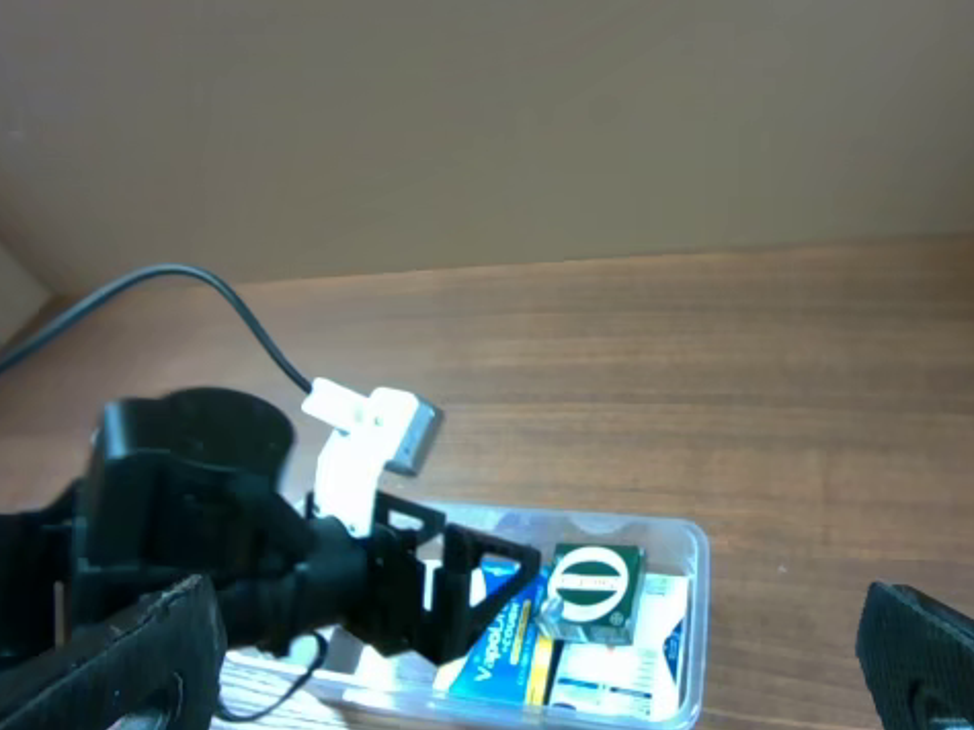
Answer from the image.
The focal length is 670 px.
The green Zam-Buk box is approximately 6.0 centimetres in width.
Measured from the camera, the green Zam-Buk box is 43.5 centimetres away.
